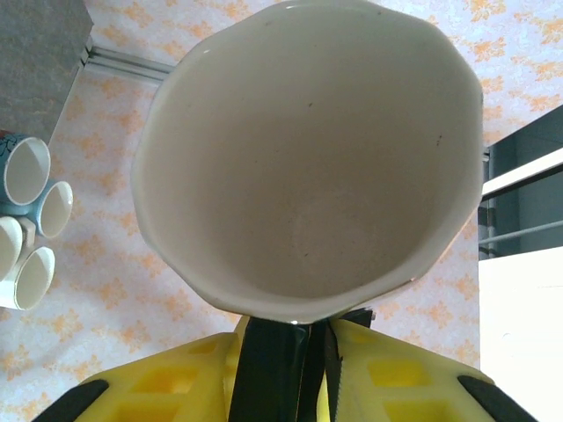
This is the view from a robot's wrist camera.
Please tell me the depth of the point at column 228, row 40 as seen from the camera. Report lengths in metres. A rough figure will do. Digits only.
0.10
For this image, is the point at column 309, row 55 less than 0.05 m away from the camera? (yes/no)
No
